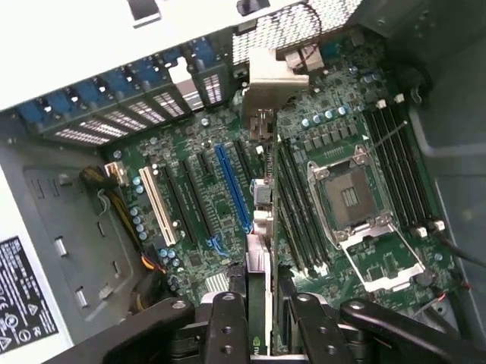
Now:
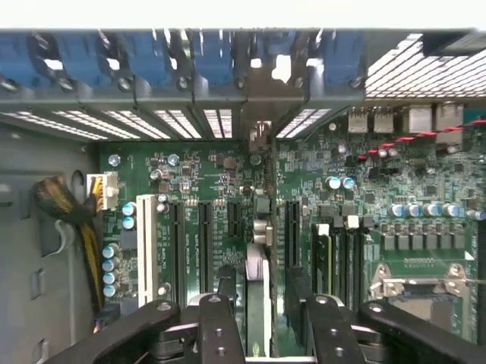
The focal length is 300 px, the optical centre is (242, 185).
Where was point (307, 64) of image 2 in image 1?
[192, 56]
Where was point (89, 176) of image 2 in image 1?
[106, 166]
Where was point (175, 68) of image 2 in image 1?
[130, 81]
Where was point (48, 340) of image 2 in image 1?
[117, 261]
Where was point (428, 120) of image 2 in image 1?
[299, 59]
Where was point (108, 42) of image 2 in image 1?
[97, 80]
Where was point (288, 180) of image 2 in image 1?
[230, 128]
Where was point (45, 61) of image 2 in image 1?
[72, 98]
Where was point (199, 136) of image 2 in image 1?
[163, 119]
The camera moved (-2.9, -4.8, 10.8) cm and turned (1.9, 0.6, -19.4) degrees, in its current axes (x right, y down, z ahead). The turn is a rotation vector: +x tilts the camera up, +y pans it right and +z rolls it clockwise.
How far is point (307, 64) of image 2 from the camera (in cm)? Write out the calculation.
In image 1: (192, 56)
Lens distortion: small
With the camera's turn undone = (192, 56) rotated by (-1.9, -0.6, 19.4) degrees = (233, 58)
Parallax in x = 233 - 307 = -74 px
Pixels from centre = 233 - 242 = -9 px
Depth = (focal length · move right - pixels from centre · move ahead) / parallax = (300 · (-2.9) - (-9) · 10.8) / (-74) = (-870 - (-97.2)) / (-74) = -772.8 / (-74) = 10.4 cm
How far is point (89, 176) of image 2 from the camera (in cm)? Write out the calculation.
In image 1: (106, 166)
Lens distortion: small
With the camera's turn undone = (106, 166) rotated by (-1.9, -0.6, 19.4) degrees = (115, 131)
Parallax in y = 131 - 176 = -45 px
Pixels from centre = 131 - 185 = -54 px
Depth = (focal length · move down - pixels from centre · move ahead) / parallax = (300 · (-4.8) - (-54) · 10.8) / (-45) = (-1440 - (-583.2)) / (-45) = -856.8 / (-45) = 19.0 cm
